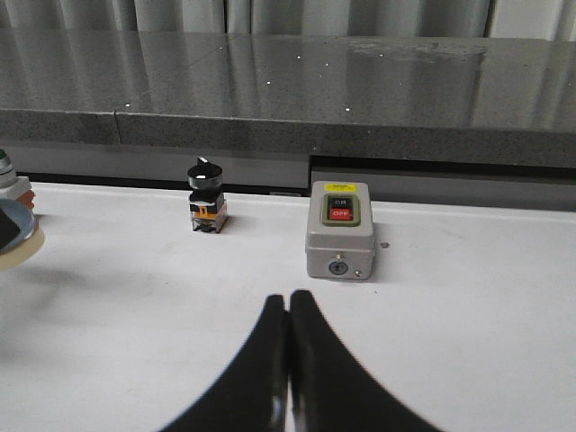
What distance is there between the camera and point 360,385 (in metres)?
0.07

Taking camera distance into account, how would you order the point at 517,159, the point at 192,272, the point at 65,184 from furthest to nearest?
the point at 65,184
the point at 517,159
the point at 192,272

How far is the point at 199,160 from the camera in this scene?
1.427ft

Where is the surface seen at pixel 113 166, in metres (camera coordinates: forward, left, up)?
(0.537, 0.215, 0.048)

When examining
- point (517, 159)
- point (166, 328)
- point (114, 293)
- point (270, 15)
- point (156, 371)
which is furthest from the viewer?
point (270, 15)

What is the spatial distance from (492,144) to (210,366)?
0.34 metres

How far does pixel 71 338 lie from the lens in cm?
32.7

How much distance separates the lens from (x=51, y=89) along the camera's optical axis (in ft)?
1.92

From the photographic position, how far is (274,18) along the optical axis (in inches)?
39.29

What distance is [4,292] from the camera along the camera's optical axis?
1.217 ft

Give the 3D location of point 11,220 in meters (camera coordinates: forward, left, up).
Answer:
(0.331, 0.209, -0.011)

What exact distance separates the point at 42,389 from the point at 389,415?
300 millimetres

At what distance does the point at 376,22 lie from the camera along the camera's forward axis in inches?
39.75

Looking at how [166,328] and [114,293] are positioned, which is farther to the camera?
[114,293]

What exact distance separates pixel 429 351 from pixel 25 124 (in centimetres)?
49.3

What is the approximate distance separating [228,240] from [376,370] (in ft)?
0.65

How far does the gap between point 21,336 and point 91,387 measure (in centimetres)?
8.3

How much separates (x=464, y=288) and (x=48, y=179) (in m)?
0.50

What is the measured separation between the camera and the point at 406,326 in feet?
1.10

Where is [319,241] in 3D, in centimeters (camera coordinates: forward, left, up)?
(36.4, -2.3, -2.9)

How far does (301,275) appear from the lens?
1.274ft

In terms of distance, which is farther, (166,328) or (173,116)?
(173,116)

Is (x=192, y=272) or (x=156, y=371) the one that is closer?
(x=156, y=371)
